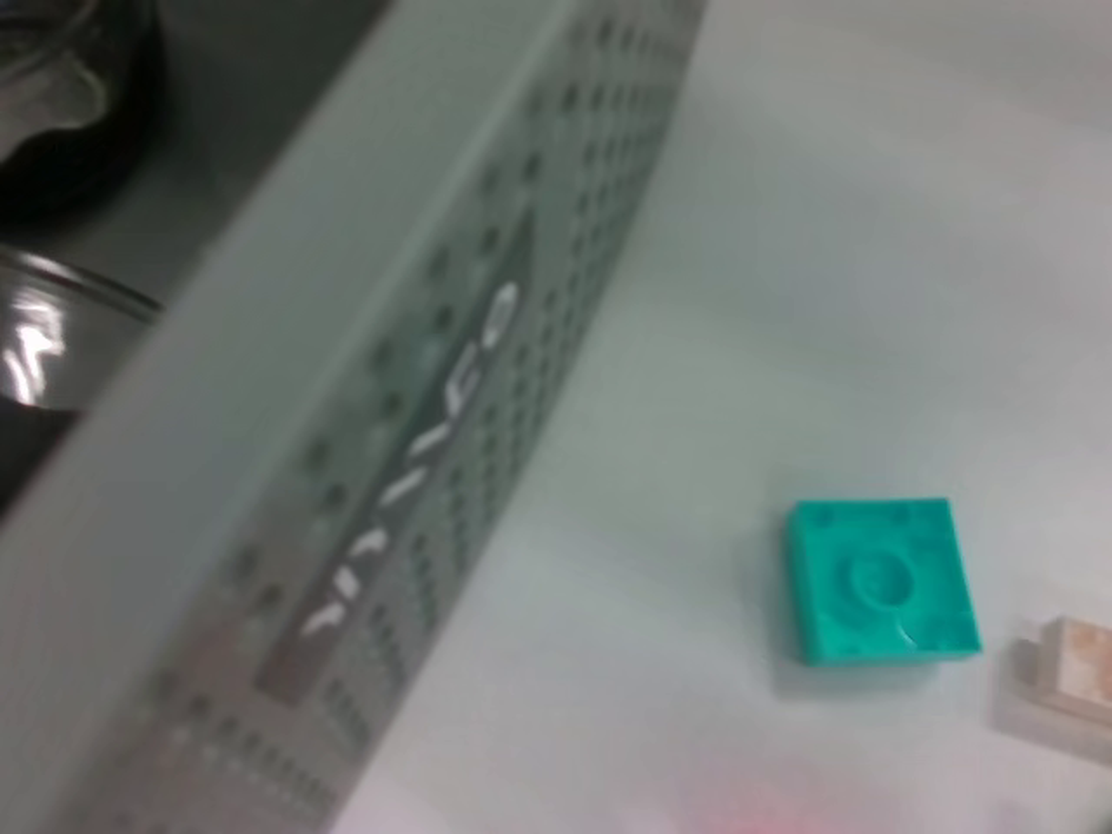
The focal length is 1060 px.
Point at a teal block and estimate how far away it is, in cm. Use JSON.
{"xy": [874, 565], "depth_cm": 21.3}
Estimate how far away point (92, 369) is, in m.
0.157
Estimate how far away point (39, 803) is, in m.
0.048
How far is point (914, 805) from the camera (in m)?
0.203
